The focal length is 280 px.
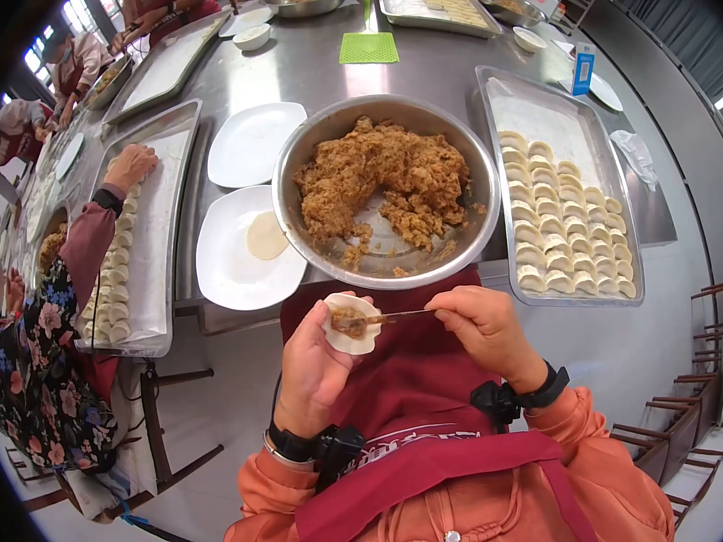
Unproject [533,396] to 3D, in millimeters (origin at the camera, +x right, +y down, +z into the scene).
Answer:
(175, 129, 223)

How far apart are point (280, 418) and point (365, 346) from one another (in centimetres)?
11.9

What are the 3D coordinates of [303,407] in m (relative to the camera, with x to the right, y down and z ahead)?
(-0.058, 0.130, 0.239)

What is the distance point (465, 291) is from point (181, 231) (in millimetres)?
456

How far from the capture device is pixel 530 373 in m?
0.221

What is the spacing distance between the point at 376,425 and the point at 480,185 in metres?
0.352

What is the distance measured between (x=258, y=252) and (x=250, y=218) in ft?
0.182

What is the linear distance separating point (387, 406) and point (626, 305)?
440mm

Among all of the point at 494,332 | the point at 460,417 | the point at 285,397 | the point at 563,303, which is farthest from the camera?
the point at 460,417

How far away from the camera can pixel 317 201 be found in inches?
13.19

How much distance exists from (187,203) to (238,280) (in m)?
0.220

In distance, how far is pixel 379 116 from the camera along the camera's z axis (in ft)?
1.216

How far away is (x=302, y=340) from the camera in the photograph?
25.2 centimetres

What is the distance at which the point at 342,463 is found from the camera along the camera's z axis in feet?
0.821

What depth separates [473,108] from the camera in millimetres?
479

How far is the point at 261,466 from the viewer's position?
23.2 centimetres

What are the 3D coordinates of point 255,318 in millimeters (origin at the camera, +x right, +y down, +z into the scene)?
(-343, 150, 838)

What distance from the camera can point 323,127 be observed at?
0.350 metres

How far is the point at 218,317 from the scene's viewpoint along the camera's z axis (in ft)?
2.666

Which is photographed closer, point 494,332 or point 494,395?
point 494,332

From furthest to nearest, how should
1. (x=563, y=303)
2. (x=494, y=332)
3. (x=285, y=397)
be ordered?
(x=563, y=303) → (x=285, y=397) → (x=494, y=332)

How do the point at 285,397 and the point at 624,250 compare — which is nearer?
the point at 285,397
